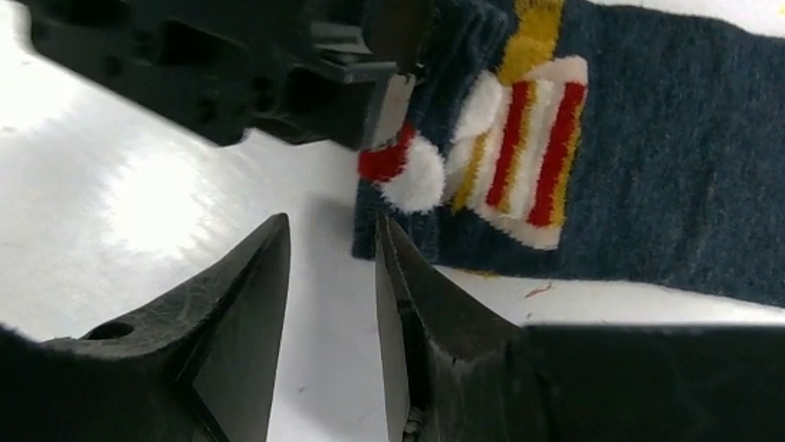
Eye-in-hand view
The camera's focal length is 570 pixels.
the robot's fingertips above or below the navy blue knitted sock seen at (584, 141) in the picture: below
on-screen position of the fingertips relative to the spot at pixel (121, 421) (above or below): above
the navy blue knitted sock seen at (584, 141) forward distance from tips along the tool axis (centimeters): 2.4
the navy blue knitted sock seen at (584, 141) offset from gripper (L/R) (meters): right by 0.070
